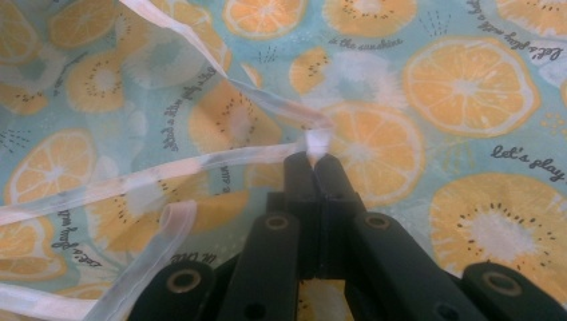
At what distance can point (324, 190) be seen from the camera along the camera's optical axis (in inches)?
3.22

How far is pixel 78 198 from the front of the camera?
11.5 cm

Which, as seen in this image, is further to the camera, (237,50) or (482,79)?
(237,50)

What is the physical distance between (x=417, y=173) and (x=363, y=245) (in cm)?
5.9

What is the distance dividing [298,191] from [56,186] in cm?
10.9

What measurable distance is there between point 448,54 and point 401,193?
0.066 m

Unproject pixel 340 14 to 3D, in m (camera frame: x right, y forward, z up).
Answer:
(0.030, 0.149, 0.076)

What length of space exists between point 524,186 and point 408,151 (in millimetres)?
39

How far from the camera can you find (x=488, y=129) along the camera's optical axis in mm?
110

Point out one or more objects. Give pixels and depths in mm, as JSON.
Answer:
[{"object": "bag", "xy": [413, 100], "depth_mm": 122}]

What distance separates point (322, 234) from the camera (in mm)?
79

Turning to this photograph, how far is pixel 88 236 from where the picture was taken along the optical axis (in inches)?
4.11

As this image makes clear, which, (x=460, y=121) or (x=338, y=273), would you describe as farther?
(x=460, y=121)

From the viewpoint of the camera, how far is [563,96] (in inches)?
4.20

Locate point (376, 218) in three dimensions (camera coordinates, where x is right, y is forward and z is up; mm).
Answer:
(24, 74, -15)

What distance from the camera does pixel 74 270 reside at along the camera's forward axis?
0.099 meters

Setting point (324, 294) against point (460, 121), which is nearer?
point (324, 294)

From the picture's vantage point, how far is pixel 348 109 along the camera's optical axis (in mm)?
114
